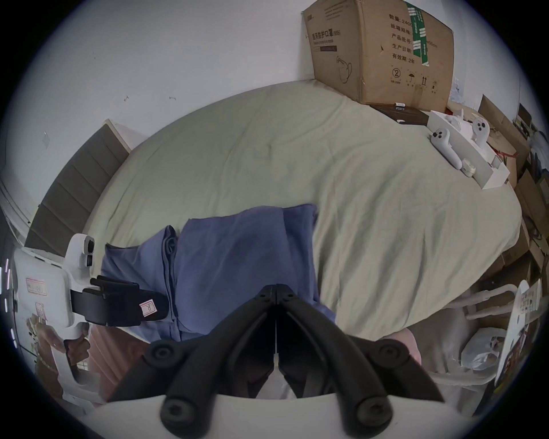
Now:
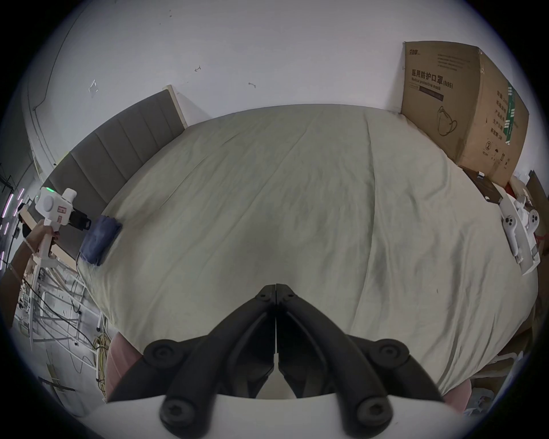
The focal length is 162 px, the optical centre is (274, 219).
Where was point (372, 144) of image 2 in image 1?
[256, 115]
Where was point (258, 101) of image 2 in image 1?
[181, 110]
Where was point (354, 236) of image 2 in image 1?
[204, 194]
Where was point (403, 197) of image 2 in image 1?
[262, 149]
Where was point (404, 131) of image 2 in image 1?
[304, 92]
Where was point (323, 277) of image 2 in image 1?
[179, 228]
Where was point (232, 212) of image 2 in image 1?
[143, 206]
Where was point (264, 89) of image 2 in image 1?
[184, 97]
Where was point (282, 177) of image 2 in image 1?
[174, 170]
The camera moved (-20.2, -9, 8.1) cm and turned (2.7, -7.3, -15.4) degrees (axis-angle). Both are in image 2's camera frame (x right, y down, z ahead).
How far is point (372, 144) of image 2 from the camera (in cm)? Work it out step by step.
Match in image 1: (256, 115)
Lens distortion: too large to triangulate
Estimated depth ≈ 39.5 cm
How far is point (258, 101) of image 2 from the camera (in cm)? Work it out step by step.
Match in image 1: (181, 110)
Lens distortion: too large to triangulate
Estimated depth ≈ 83.6 cm
